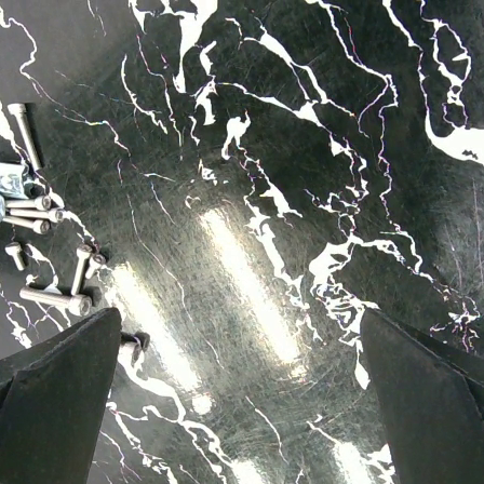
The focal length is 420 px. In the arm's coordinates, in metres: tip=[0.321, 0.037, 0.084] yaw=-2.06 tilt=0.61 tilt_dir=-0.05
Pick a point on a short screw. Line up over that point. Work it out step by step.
Short screw: at (13, 249)
Going straight down, the gripper lands at: (282, 256)
Offset right in the picture ≈ -0.163 m
Offset up in the picture ≈ -0.006 m
Picture right, in the arm's axes = (cos(yaw), sin(yaw)) = (cos(-2.06), sin(-2.06)) = (-0.470, -0.883)
Picture up, in the arm's axes = (-sin(yaw), cos(yaw)) = (0.883, -0.470)
Move = offset right · picture right + offset up · picture up = -0.163 · (-0.470, -0.883) + (-0.006) · (0.883, -0.470) = (0.071, 0.147) m
Target = tip + move = (0.321, 0.037) + (0.071, 0.147) = (0.392, 0.184) m
Length of the move = √(0.071² + 0.147²) = 0.163 m
Lined up to begin with (within 0.02 m)? 0.163 ≥ 0.02, so no
